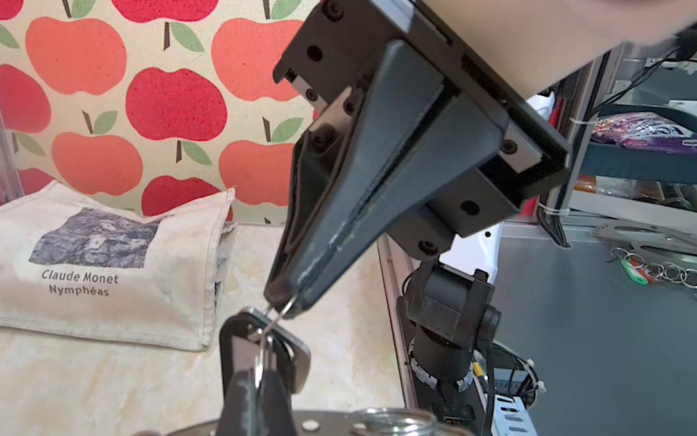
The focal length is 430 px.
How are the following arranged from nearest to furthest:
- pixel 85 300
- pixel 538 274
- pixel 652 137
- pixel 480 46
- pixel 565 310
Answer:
pixel 480 46
pixel 85 300
pixel 565 310
pixel 538 274
pixel 652 137

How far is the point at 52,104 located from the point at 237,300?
49.2 cm

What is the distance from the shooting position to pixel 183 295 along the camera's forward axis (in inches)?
21.90

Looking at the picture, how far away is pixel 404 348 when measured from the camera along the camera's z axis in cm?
60.1

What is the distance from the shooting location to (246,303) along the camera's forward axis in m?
0.622

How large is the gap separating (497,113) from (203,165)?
27.67 inches

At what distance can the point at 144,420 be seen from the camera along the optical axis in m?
0.475

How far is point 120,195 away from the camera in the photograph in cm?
79.7

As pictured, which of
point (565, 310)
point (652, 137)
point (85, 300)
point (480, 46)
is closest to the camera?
point (480, 46)

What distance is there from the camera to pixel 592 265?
0.778 meters

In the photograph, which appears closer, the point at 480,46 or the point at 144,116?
the point at 480,46

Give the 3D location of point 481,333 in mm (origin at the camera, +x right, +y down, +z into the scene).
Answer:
(121, 100, 484)

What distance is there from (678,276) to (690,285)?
18mm

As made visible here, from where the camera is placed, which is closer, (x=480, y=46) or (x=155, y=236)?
(x=480, y=46)

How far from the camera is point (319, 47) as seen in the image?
160 mm

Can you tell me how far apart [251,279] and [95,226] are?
0.246 meters

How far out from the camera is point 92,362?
20.27 inches

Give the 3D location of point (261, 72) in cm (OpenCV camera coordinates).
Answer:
(-14.7, -22.7, 68.3)

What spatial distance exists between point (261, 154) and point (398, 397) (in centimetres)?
41.8

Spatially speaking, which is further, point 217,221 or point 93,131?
point 93,131

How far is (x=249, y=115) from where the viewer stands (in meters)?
0.723

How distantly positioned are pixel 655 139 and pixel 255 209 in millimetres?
675

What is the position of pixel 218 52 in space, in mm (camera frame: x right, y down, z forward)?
(-216, -255, 660)
